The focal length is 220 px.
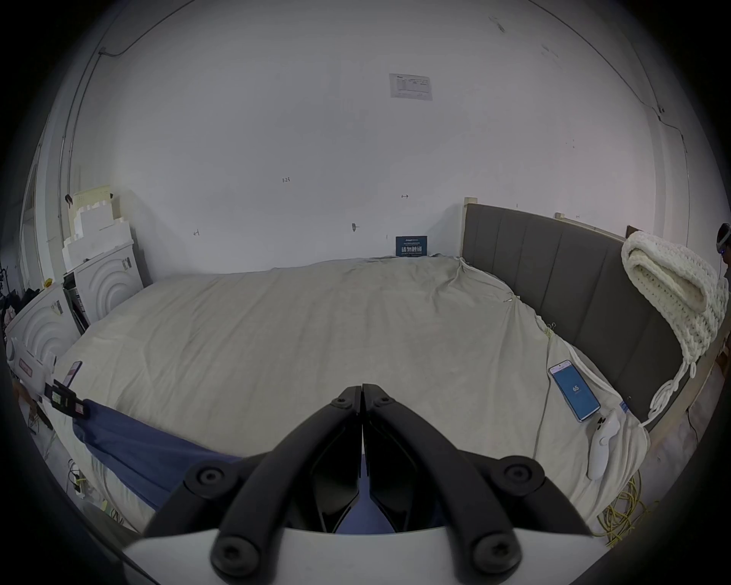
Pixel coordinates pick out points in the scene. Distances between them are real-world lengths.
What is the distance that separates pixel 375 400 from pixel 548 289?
649 millimetres

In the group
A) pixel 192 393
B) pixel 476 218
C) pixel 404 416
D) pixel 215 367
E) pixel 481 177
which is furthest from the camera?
pixel 481 177

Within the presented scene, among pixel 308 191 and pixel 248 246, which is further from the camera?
pixel 248 246

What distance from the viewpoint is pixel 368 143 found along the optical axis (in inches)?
36.28

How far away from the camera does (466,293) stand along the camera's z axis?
68.5cm

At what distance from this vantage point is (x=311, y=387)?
394 millimetres

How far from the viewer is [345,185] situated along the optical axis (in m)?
1.010

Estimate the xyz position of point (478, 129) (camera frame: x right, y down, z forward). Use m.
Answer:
(0.629, -0.916, 0.876)

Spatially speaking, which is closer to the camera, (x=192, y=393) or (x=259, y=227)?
(x=192, y=393)

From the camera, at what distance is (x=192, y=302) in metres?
0.732

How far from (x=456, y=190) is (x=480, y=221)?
0.979ft

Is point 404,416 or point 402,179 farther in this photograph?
point 402,179

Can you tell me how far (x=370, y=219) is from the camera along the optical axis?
42.94 inches

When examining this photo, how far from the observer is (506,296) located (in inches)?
24.37

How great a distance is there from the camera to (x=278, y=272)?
1.014m

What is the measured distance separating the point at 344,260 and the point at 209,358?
79.7 centimetres

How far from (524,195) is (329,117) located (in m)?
1.228

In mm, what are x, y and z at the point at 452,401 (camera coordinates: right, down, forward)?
(157, 198, 342)

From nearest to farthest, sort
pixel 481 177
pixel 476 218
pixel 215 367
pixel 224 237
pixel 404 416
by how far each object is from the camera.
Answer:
pixel 404 416, pixel 215 367, pixel 476 218, pixel 481 177, pixel 224 237

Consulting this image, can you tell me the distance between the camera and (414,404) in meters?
0.349

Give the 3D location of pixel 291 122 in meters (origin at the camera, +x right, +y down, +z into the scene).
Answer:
(-0.380, -0.876, 0.839)

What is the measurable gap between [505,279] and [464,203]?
530mm

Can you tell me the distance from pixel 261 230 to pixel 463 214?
110.7 cm
